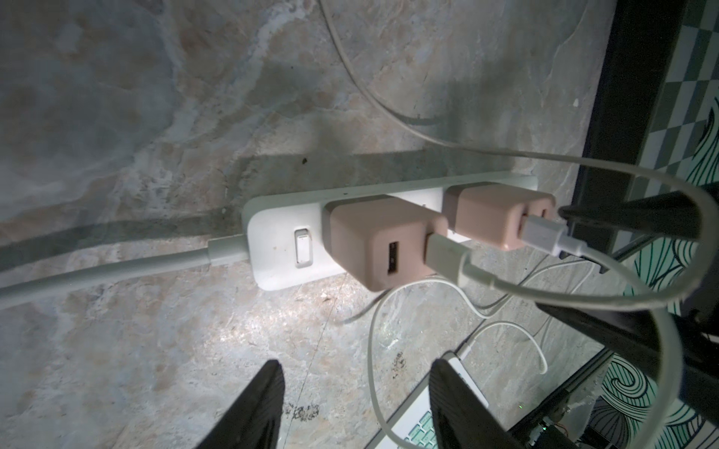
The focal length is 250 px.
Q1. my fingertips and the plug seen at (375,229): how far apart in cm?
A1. About 5.1cm

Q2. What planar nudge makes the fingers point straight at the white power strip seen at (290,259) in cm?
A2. 3.0cm to the left and 2.2cm up

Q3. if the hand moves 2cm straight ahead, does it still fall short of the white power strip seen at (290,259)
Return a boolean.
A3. True

